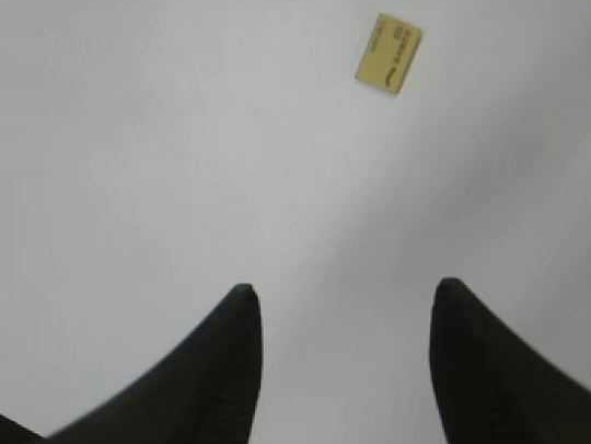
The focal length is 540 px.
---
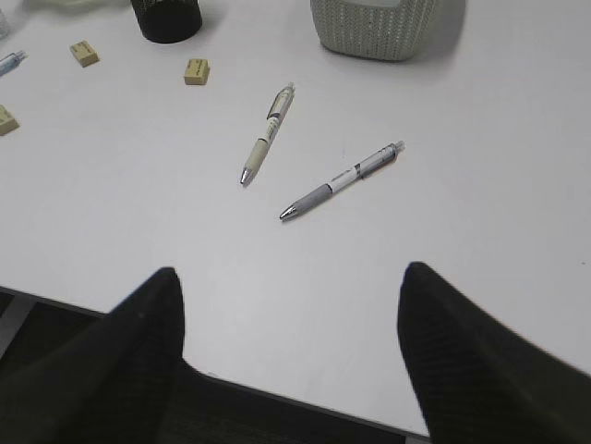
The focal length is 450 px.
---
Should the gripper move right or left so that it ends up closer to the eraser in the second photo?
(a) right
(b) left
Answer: b
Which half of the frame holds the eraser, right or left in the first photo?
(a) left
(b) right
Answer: b
